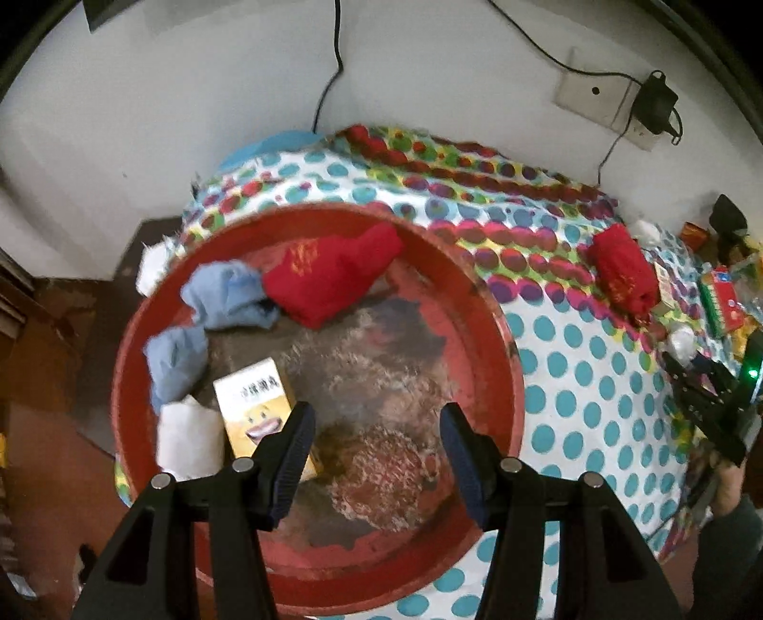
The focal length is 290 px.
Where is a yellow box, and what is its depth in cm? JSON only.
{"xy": [255, 399], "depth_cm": 18.3}
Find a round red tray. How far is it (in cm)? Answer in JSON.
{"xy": [496, 392], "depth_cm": 19.9}
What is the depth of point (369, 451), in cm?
20.0
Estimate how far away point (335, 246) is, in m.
0.201
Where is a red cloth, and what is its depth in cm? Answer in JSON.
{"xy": [322, 276], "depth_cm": 19.9}
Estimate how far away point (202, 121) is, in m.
0.298
